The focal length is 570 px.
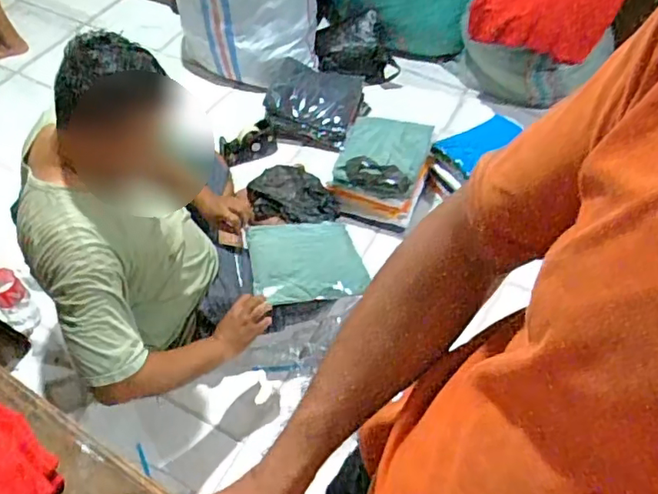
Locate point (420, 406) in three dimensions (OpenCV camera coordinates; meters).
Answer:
(0.070, 0.123, 0.437)

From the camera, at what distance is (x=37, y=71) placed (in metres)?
2.160

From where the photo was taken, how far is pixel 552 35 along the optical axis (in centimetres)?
200.6

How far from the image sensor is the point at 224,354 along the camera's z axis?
122.7cm

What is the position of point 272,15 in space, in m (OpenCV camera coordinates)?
(-0.205, -0.823, 2.037)

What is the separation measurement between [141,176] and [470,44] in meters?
1.275

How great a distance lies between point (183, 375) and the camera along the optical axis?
115.9 centimetres

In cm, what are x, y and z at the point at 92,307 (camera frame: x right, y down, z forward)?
(-44.2, 11.3, 103.4)

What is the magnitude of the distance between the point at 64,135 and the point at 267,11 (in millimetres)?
1227

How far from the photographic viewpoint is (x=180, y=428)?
1397 mm

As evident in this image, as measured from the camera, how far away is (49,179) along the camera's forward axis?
107.4cm

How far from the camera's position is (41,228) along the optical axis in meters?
1.062

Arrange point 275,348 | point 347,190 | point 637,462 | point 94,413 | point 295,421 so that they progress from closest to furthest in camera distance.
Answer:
point 637,462 < point 295,421 < point 94,413 < point 275,348 < point 347,190

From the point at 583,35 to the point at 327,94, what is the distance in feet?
2.981

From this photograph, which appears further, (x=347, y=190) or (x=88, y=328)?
(x=347, y=190)

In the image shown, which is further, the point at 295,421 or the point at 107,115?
the point at 107,115

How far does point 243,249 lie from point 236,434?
0.487m

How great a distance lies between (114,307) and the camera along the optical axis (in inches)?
42.24

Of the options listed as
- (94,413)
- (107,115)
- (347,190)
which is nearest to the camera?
(107,115)

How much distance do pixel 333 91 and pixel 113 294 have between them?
4.079 feet

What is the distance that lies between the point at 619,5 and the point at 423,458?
2159mm

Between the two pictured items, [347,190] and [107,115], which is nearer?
[107,115]

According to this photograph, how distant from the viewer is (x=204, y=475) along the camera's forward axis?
1.309 m
